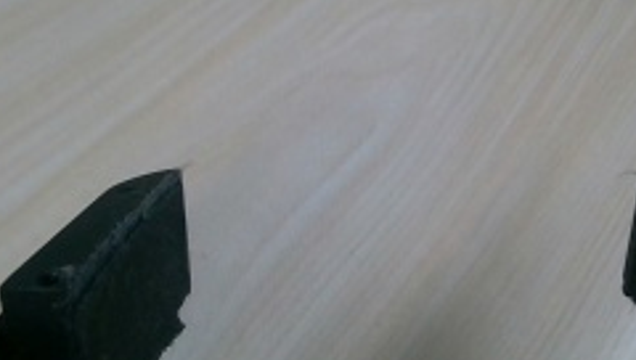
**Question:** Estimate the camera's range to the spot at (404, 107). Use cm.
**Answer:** Roughly 17.5 cm.

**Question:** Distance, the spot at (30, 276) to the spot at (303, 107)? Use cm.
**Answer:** Roughly 11.8 cm.

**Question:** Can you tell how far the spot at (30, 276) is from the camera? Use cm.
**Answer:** Roughly 6.7 cm.

